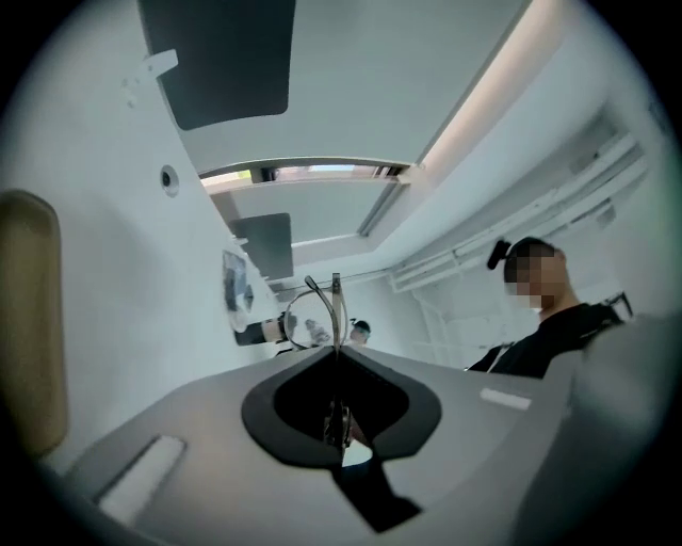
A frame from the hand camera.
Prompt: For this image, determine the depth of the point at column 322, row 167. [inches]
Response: I'd estimate 29.8 inches.

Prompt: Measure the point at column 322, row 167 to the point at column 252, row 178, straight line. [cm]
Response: About 35.9 centimeters, straight-line.

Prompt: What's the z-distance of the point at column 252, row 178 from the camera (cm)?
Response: Close to 65.8 centimeters.

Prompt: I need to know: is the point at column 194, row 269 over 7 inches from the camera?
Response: Yes

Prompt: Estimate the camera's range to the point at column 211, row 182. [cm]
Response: I'd estimate 57.3 centimeters.

